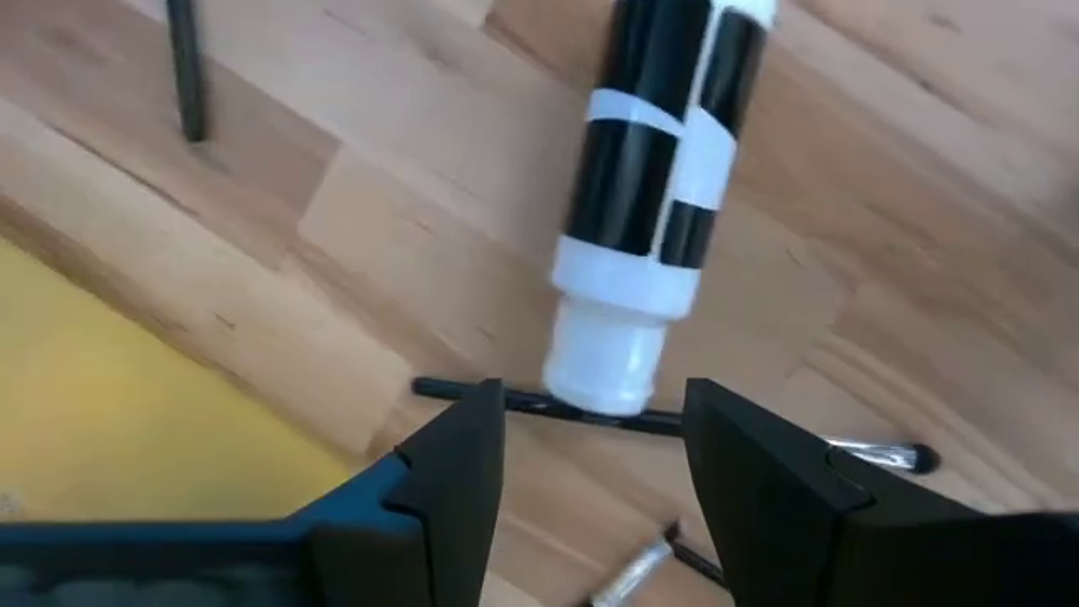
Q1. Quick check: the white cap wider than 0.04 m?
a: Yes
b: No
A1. b: No

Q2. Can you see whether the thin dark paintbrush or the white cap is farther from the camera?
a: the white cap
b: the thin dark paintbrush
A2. b: the thin dark paintbrush

